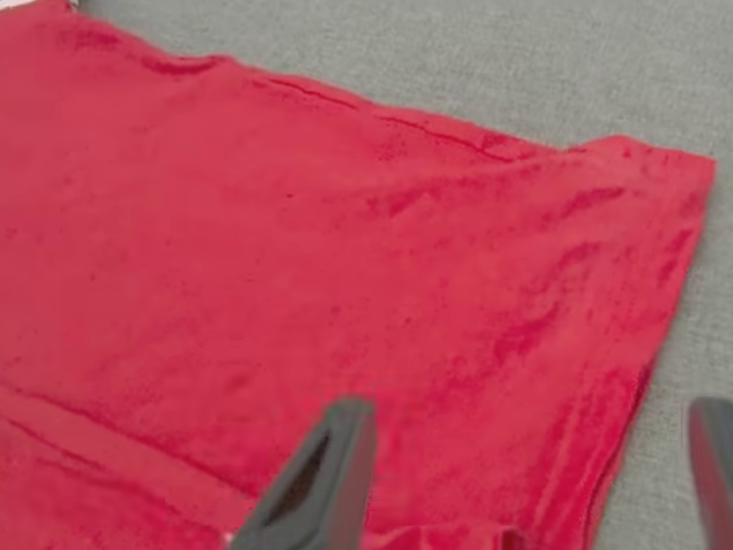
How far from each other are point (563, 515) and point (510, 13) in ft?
0.796

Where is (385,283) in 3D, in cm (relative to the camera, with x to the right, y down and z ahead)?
(0.7, 0.3, 26.0)

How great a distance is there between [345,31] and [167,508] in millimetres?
223

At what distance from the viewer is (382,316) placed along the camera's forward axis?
25.2 centimetres

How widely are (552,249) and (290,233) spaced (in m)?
0.089

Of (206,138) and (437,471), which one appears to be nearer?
(437,471)

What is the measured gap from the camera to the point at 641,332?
9.09 inches

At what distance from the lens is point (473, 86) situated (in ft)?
1.067

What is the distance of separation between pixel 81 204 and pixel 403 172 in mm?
113

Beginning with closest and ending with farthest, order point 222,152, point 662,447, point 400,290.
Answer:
1. point 662,447
2. point 400,290
3. point 222,152

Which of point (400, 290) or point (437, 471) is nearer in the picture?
point (437, 471)

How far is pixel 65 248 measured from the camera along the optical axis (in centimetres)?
29.2

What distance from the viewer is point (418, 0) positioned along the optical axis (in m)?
0.378

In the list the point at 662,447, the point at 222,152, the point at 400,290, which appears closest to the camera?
the point at 662,447

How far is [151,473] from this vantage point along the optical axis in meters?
0.231

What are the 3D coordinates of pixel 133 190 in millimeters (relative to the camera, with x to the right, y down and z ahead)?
(-80, -29, 306)

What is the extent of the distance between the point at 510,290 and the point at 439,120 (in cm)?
8.3

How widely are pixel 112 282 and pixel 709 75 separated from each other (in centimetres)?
24.0

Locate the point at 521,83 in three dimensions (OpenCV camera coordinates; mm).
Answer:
(63, -77, 324)

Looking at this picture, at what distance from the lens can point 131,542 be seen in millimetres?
219

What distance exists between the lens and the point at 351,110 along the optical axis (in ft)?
1.028

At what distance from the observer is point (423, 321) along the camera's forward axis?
0.815ft

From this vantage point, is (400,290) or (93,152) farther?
(93,152)
